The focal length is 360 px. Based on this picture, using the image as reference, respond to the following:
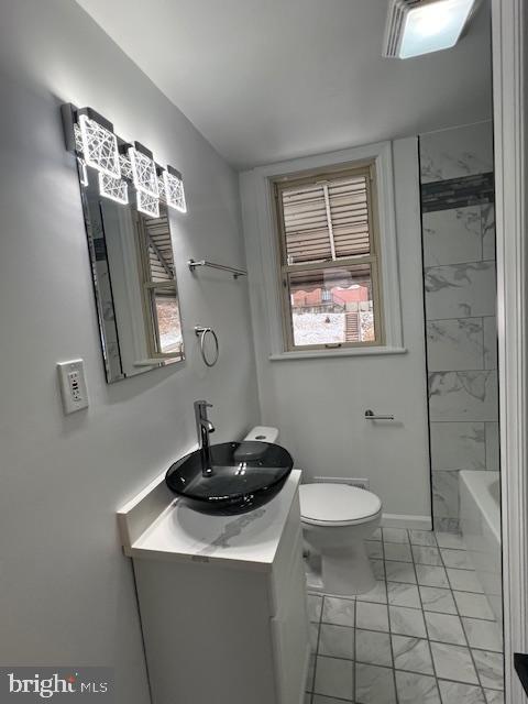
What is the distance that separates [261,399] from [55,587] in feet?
5.65

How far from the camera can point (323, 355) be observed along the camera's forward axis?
7.75 feet

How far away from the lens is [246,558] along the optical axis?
102 centimetres

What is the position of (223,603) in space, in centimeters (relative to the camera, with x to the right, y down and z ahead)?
(-12, 75, 108)

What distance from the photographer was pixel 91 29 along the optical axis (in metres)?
1.11

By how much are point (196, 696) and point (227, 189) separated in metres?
2.33

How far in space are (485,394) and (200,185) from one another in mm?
2001

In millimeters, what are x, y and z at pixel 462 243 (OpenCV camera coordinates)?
(1142, -623, 2070)

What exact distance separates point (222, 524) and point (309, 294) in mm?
1610

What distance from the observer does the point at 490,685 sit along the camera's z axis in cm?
138

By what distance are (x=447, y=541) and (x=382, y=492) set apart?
17.6 inches

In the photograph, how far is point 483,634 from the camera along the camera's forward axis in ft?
5.20

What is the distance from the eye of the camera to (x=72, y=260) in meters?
0.99

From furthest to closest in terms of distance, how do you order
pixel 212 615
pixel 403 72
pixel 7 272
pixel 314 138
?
1. pixel 314 138
2. pixel 403 72
3. pixel 212 615
4. pixel 7 272

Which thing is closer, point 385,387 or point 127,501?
point 127,501

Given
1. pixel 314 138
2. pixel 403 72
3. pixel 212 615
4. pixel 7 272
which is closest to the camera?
pixel 7 272

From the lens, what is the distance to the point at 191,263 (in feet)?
5.41

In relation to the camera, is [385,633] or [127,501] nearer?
[127,501]

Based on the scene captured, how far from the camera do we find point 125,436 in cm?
116

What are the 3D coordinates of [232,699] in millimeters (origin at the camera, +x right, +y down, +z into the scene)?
(-97, 1071, 1111)

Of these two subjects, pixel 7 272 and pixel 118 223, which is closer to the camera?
pixel 7 272

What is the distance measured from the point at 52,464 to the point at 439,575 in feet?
6.63

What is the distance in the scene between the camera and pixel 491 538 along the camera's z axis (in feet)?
5.23
